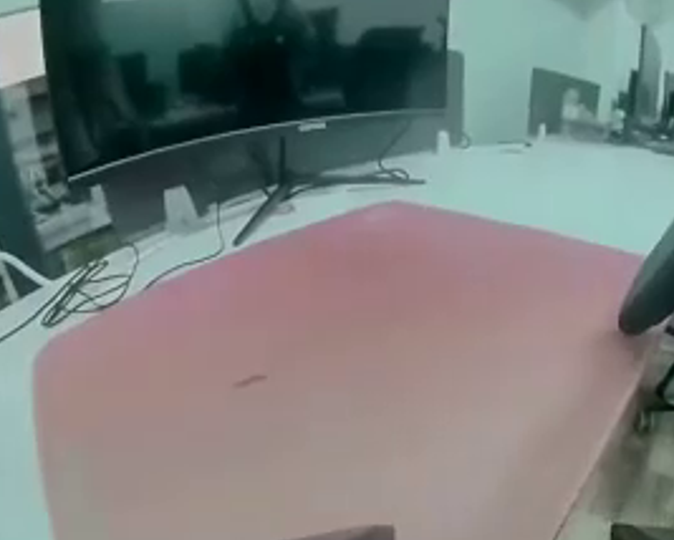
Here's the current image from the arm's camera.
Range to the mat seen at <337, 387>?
Approx. 21.2 cm
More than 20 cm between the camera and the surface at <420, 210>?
Yes
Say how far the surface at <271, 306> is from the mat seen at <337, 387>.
Approx. 12.0 cm
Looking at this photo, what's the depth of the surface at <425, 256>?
Approx. 35.6 cm
